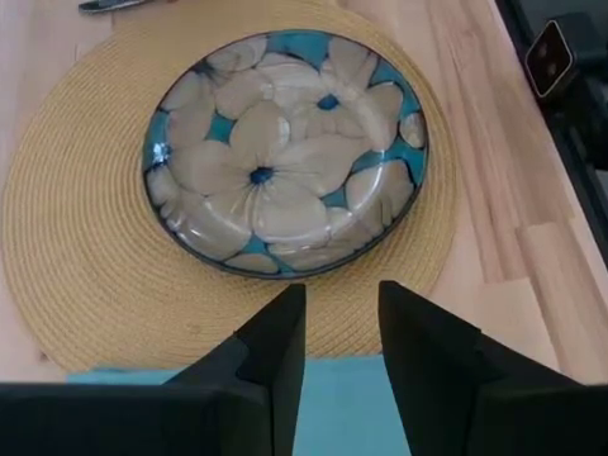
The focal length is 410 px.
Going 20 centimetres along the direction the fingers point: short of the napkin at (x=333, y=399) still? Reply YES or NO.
NO

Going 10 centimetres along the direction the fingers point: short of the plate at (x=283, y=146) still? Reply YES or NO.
YES

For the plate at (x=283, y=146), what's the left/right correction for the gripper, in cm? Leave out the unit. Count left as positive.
2.8

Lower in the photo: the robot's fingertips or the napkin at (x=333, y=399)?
the napkin at (x=333, y=399)

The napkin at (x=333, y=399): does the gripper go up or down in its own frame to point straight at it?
down

